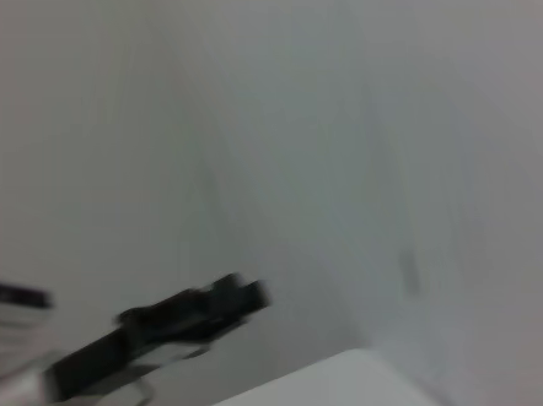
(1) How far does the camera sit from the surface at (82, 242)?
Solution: 114.9 cm
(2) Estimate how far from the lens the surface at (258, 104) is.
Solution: 87.9 cm
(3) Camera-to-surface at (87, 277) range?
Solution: 116.2 cm
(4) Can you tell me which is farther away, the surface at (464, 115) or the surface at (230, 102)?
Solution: the surface at (230, 102)
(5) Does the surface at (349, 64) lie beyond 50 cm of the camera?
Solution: yes
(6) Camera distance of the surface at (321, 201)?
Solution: 79.9 cm
